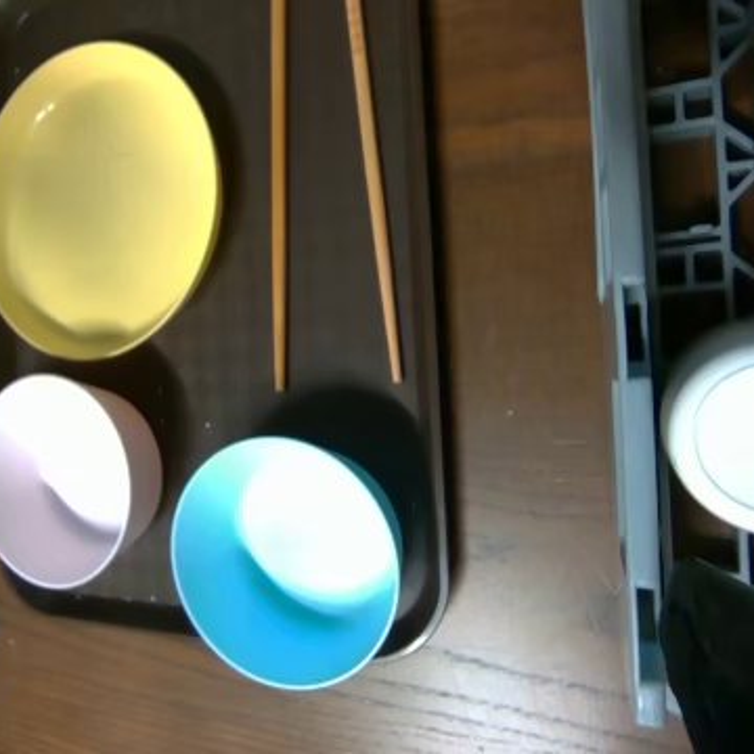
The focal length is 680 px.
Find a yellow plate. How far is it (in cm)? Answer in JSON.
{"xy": [97, 206], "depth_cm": 41.2}
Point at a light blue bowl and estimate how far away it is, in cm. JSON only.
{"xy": [298, 639], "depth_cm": 34.9}
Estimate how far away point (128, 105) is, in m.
0.40
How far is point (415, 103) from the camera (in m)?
0.33
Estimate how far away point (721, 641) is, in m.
0.08
